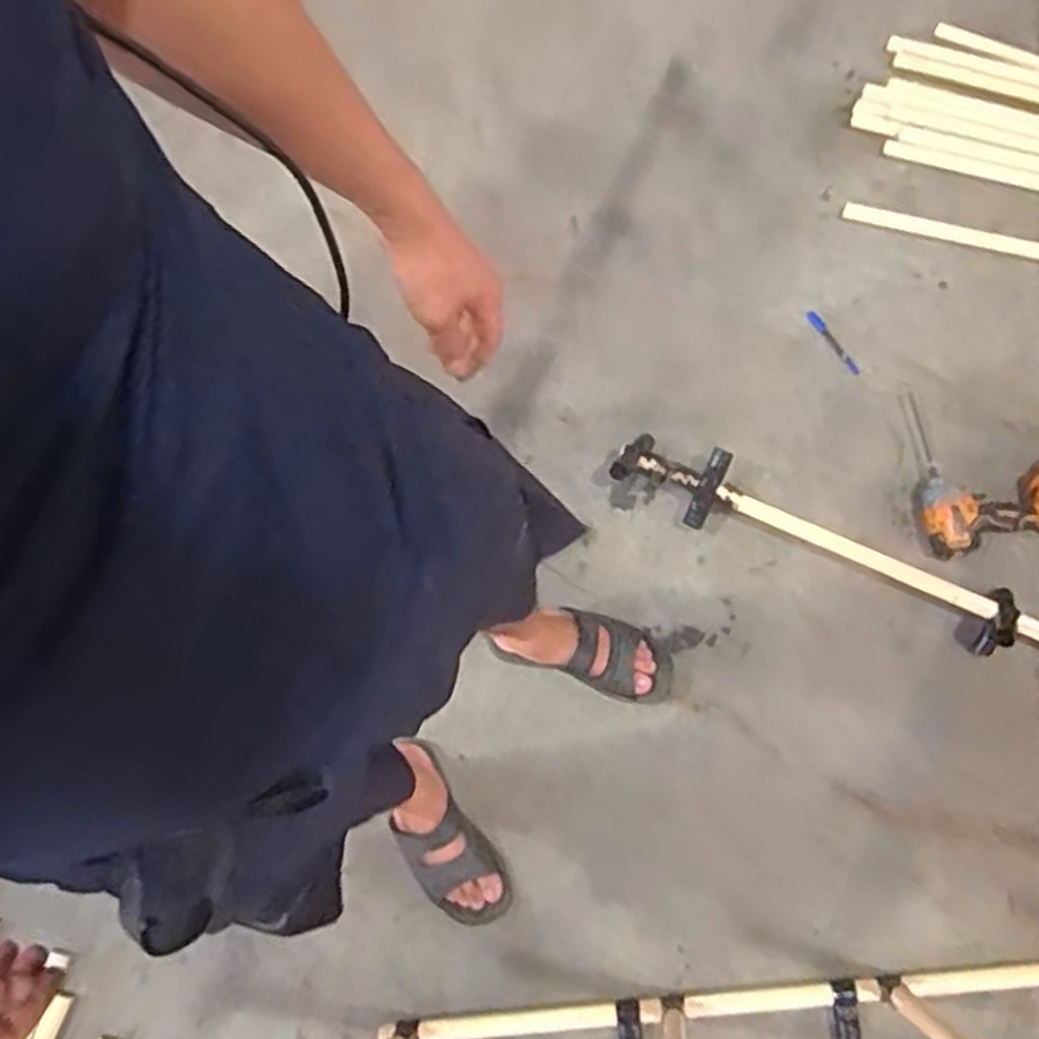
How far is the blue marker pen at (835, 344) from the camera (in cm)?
145.3
